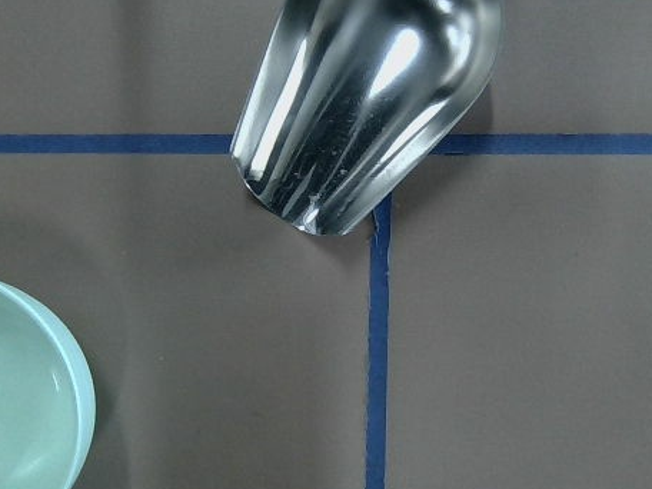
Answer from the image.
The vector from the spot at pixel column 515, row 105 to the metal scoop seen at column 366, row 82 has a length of 7.5 cm.
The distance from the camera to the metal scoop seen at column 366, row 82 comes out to 31.3 cm.
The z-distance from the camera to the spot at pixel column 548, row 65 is 32.5 cm.
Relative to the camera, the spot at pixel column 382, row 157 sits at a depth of 31.3 cm.
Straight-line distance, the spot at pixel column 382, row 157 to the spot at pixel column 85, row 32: 17.2 cm.
